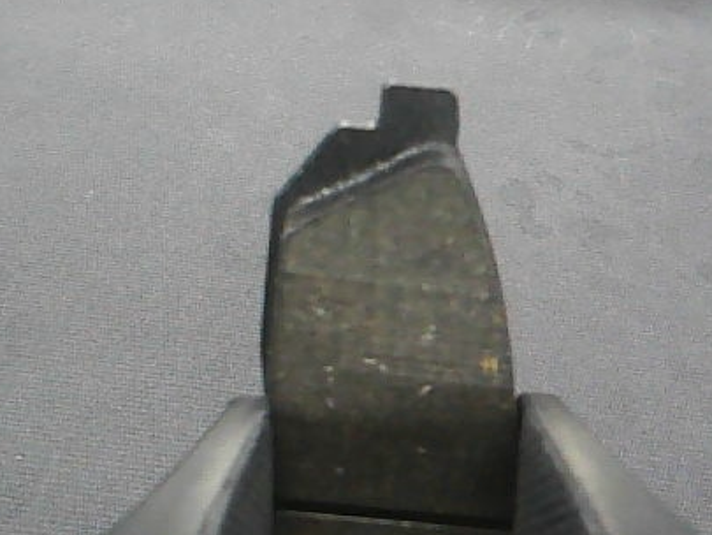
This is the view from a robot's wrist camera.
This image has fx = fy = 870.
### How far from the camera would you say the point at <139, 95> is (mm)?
509 millimetres or so.

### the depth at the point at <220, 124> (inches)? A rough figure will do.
It's 19 inches away.

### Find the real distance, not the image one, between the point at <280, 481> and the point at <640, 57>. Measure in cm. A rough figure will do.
Straight line: 49 centimetres.

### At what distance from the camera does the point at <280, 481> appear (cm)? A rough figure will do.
Somewhere near 12 centimetres.

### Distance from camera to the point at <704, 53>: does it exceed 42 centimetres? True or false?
True.

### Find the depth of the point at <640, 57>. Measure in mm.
About 548 millimetres.

